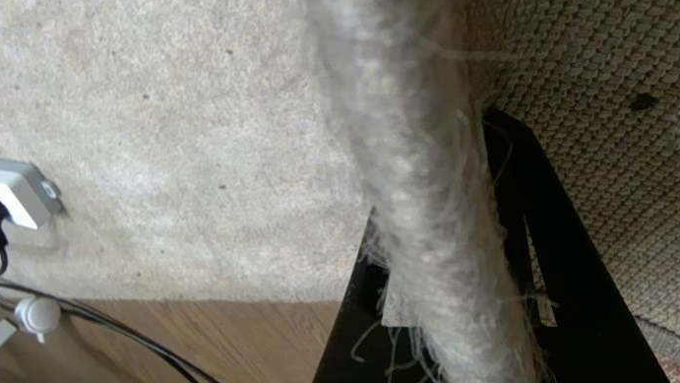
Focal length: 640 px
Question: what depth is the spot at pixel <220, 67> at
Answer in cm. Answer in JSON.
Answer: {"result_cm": 38.7}

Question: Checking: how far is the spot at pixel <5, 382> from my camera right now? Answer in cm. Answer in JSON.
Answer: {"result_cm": 131.3}

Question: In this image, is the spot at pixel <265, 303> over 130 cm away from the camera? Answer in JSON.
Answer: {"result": false}

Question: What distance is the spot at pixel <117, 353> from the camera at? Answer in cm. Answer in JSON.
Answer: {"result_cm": 87.9}

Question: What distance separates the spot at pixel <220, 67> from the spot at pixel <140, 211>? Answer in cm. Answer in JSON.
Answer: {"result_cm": 21.7}

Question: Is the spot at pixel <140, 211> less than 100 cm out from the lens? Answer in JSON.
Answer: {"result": true}

